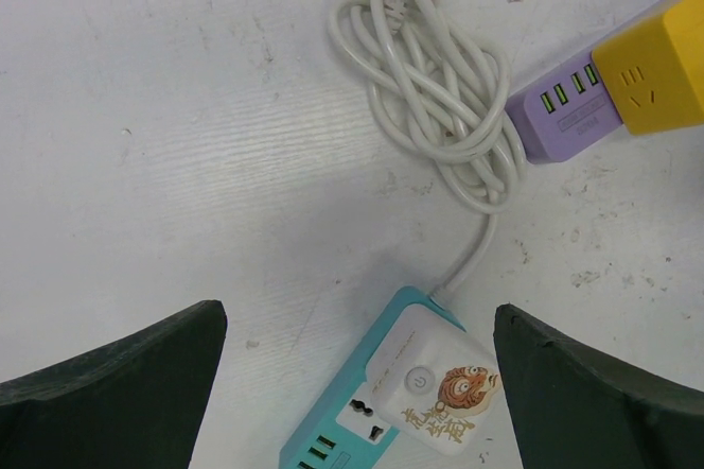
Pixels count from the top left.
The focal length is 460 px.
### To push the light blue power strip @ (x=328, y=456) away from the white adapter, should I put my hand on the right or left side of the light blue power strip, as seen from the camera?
Right.

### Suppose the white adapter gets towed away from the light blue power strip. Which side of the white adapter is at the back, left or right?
Left.

